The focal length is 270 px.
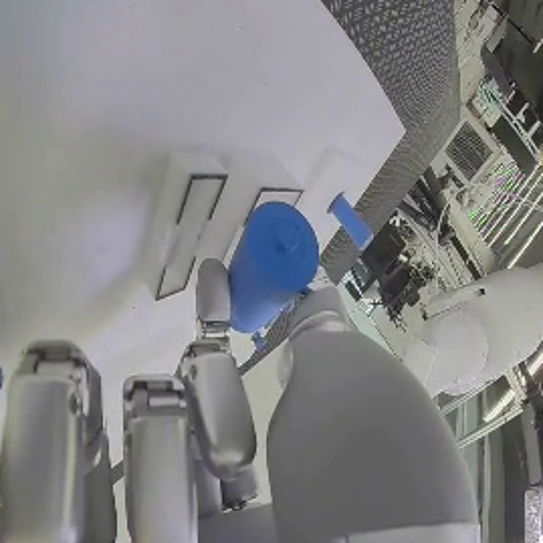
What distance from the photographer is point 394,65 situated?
0.167m

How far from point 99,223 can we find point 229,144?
0.057 meters

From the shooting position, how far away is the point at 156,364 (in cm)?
18.7

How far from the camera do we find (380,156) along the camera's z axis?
27.3 cm

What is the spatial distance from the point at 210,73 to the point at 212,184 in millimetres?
33

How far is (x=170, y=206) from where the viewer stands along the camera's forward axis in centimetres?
9.9

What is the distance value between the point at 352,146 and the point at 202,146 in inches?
5.56

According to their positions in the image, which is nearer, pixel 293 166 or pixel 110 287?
pixel 110 287

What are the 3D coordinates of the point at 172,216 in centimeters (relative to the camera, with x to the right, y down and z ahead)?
(-3.7, -1.7, 9.9)

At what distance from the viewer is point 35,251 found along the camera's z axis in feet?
0.225

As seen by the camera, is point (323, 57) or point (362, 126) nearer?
point (323, 57)

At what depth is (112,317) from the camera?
118 millimetres

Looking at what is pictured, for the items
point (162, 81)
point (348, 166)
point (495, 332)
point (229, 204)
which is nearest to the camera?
point (162, 81)

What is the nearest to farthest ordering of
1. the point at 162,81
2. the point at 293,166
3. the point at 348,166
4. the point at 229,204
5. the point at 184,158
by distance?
the point at 162,81 < the point at 184,158 < the point at 229,204 < the point at 293,166 < the point at 348,166

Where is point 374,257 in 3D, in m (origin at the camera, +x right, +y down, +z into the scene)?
(0.688, -0.091, 1.773)

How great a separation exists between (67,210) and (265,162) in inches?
3.66

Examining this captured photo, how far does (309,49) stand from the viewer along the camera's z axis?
110 millimetres

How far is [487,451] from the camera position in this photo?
136.5 centimetres

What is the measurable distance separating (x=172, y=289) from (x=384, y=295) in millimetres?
1836

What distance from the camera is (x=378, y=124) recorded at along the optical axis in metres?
0.215

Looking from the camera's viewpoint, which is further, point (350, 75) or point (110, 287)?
point (350, 75)

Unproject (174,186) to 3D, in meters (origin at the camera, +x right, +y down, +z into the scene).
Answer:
(-0.035, -0.026, 0.095)
